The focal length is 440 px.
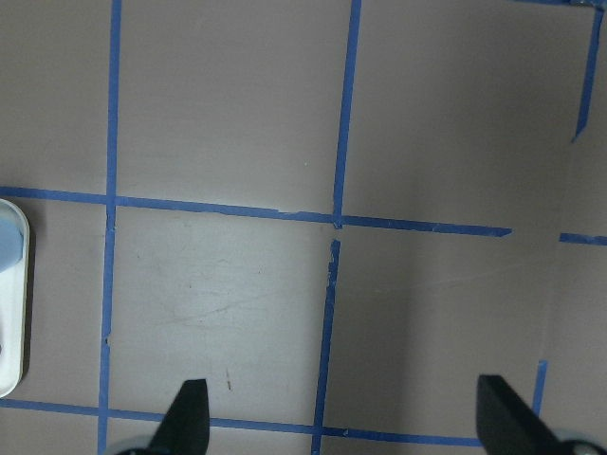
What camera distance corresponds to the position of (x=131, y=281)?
0.474 m

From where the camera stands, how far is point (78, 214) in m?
0.466

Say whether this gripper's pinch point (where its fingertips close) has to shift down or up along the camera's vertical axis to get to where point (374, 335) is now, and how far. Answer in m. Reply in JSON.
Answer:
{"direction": "down", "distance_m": 0.058}

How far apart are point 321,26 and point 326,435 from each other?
1.442ft

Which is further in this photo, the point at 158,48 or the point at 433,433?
the point at 433,433

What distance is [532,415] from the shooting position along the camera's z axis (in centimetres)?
11.9

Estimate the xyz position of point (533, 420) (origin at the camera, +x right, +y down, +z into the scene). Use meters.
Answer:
(0.060, 0.050, 0.116)

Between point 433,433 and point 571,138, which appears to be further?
point 433,433

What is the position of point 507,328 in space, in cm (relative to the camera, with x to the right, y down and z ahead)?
(21.9, 10.8, 47.8)

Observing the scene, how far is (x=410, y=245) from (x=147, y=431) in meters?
0.359

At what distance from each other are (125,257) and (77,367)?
0.451 ft

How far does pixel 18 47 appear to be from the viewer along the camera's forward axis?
0.446 m

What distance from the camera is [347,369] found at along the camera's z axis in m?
0.484

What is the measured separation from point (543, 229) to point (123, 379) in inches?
19.05

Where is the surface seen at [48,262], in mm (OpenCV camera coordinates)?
(-276, 35, 472)

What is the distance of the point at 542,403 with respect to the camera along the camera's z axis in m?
0.488

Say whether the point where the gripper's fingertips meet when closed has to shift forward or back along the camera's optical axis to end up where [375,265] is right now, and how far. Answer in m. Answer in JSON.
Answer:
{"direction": "forward", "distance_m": 0.311}

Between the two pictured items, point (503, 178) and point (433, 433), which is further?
point (433, 433)

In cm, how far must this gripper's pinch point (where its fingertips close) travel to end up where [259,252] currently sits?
31.7

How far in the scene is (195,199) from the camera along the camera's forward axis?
18.25 inches

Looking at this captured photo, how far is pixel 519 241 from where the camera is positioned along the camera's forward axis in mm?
467

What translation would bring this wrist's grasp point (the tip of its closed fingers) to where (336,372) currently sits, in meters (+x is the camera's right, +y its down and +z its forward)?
(0.021, 0.100, 0.325)

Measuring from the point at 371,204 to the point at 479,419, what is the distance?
331 millimetres

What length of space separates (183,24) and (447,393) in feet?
1.580

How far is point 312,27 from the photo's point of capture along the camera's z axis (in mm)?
443
